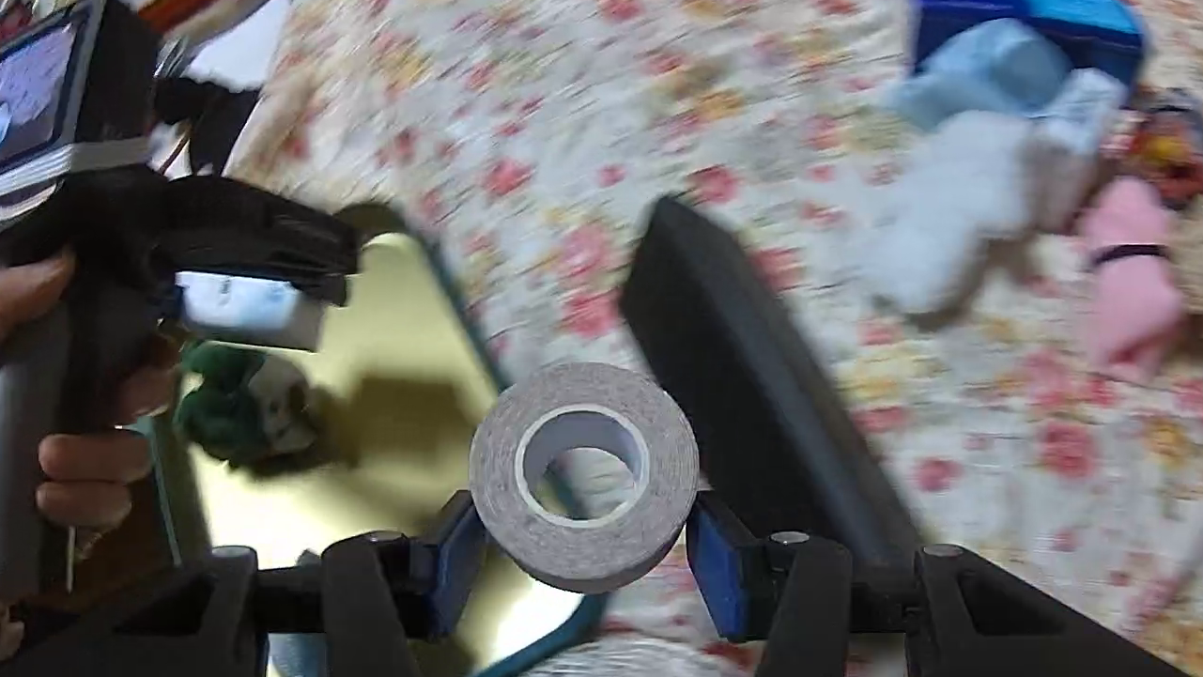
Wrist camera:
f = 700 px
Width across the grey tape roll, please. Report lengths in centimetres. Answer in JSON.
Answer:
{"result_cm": 4.2}
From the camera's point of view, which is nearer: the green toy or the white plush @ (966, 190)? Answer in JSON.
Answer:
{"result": "white plush"}
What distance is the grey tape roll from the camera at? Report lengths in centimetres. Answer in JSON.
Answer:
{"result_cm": 12.9}
